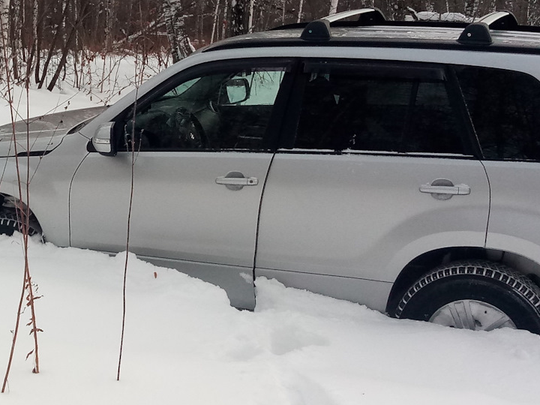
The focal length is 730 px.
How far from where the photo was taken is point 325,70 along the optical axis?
3974mm

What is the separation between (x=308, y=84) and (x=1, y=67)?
10300 mm

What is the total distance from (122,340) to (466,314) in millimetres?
1699

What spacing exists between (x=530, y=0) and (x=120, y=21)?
9.48 meters

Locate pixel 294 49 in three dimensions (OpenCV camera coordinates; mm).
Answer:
(117, -823, 4007)

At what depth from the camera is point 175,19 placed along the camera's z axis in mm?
13535

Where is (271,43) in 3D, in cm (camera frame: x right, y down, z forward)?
(0, -88, 409)

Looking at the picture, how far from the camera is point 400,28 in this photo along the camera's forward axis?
174 inches

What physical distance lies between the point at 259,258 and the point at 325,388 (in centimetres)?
90

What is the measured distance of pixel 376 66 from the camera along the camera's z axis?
3.92 metres

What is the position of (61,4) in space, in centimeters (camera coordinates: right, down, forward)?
(-414, -397, 1403)

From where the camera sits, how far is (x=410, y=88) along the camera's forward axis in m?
3.90

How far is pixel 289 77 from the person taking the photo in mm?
4015

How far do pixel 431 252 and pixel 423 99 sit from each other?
76 centimetres

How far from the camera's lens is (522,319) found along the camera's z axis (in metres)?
3.86

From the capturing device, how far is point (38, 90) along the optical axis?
13094mm

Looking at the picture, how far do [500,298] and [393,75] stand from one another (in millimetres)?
1181

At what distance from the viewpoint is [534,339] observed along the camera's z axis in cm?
379
